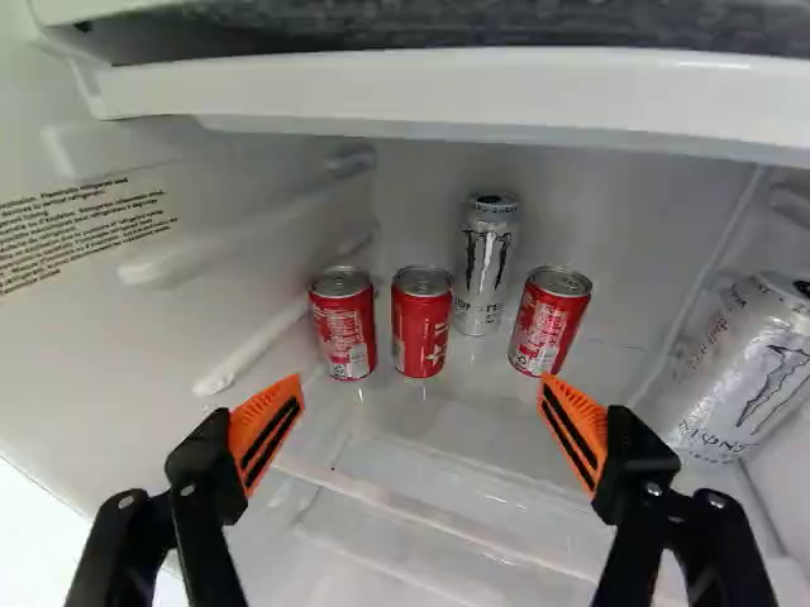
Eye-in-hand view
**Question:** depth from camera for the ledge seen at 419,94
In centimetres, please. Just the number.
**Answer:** 8.2

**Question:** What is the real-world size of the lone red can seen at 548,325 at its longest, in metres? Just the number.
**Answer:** 0.111

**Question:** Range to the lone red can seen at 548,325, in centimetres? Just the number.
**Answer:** 27.4

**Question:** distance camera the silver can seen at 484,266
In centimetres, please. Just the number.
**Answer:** 30.8

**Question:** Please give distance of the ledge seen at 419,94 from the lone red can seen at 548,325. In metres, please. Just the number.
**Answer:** 0.235

